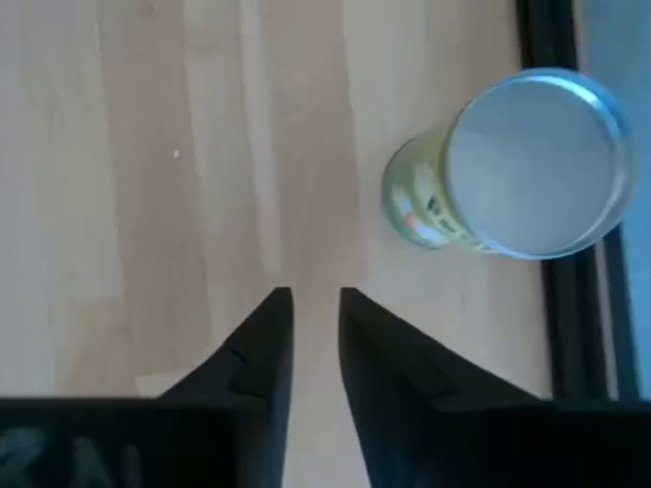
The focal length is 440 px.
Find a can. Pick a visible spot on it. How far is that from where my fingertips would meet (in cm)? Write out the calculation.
Where the fingertips would meet: pixel (311, 316), depth ≈ 10.9 cm
Can: pixel (509, 183), depth ≈ 15.8 cm
Forward = object depth − fingertip depth = 15.8 − 10.9 = 4.9 cm
Right of the fingertips ≈ 7.7 cm
Down from the fingertips ≈ -4.0 cm
Total distance = √(forward² + right² + down²) = √(4.9² + 7.7² + (-4.0)²) = 10.0 cm
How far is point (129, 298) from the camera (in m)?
0.255
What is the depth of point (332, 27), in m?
0.252
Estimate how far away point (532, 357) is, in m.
0.252
